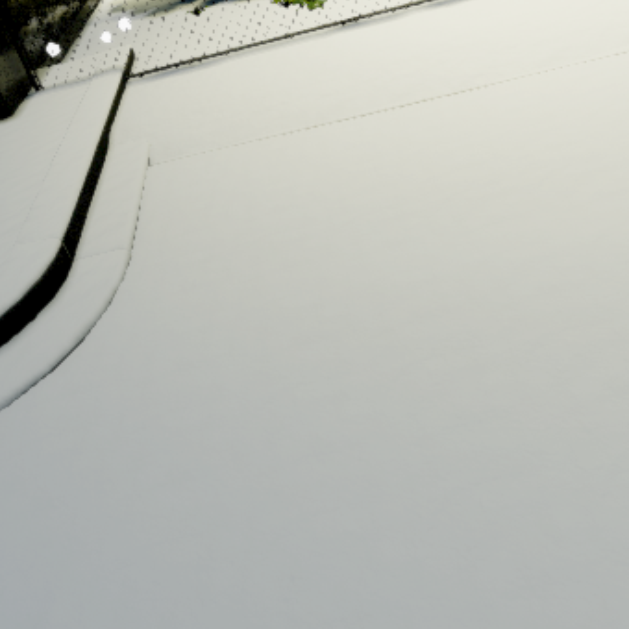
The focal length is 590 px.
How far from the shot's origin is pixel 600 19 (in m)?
5.24

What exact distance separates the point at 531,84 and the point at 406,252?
2298 millimetres

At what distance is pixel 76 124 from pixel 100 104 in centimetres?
39

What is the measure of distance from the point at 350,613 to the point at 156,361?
1582 millimetres

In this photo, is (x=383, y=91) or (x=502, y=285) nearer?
(x=502, y=285)

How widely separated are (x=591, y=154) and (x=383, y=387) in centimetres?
227

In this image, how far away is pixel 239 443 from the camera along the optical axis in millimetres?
2801

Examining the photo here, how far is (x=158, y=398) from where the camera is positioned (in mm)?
3055

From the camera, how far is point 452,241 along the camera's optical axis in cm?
356

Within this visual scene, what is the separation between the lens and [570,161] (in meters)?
3.90

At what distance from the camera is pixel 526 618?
2179 millimetres

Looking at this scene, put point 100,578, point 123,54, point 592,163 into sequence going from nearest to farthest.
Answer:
point 100,578 < point 592,163 < point 123,54

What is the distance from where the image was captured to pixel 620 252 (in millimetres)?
3267

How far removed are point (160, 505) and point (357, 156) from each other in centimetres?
287

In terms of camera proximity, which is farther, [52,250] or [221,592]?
[52,250]

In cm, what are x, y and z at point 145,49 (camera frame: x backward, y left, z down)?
(-716, 222, -349)

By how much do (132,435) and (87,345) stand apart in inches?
30.9

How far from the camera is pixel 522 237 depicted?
3476 millimetres

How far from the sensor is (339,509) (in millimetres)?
2520

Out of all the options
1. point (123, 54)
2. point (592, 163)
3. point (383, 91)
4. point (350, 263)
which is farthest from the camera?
point (123, 54)

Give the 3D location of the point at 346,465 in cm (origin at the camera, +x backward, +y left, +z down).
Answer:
(-265, -12, 61)

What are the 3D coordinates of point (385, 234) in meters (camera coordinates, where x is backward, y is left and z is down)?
(-3.71, -0.43, -0.52)
